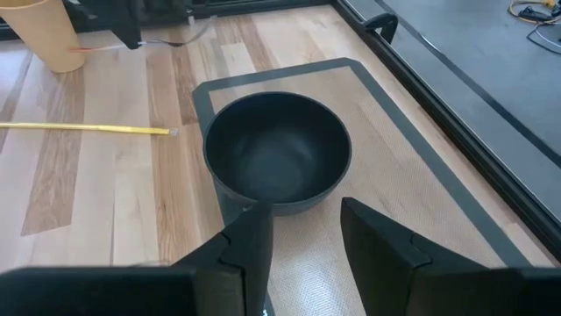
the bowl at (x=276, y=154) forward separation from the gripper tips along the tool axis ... 229 mm
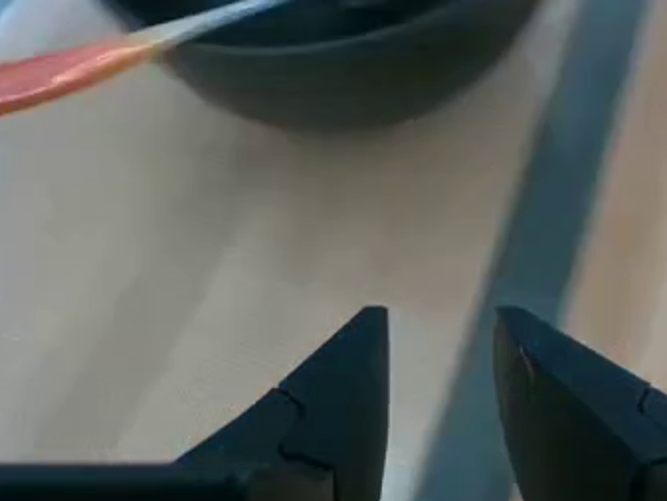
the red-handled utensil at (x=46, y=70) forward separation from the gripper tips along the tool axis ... 33 mm
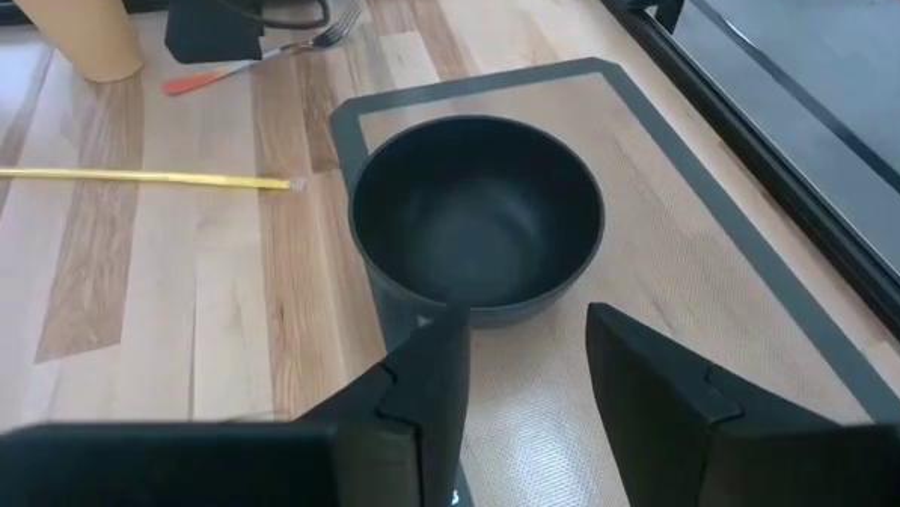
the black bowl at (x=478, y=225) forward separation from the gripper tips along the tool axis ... 229 mm
